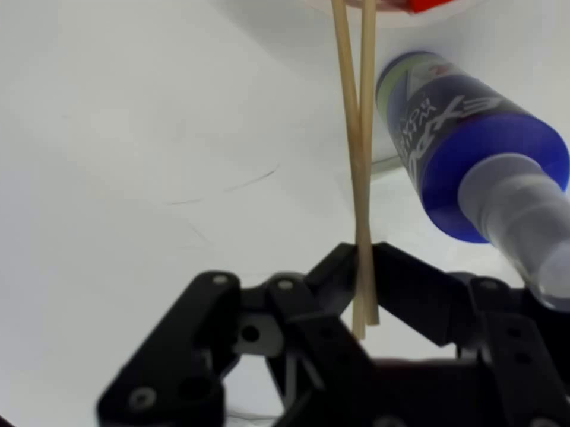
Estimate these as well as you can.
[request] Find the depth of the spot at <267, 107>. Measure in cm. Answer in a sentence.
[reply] Its depth is about 28.5 cm.
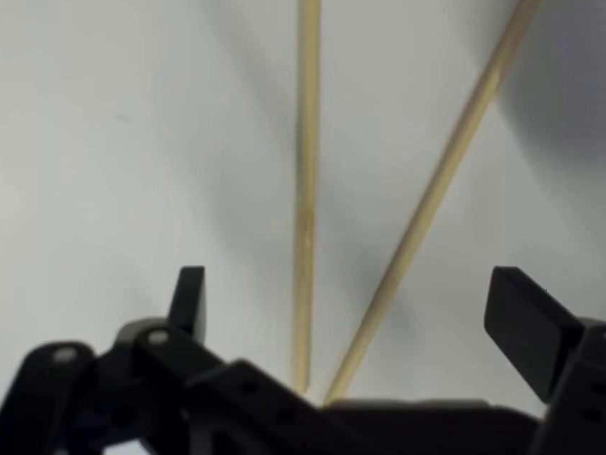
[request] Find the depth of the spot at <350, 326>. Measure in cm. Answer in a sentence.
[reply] Its depth is about 20.1 cm.
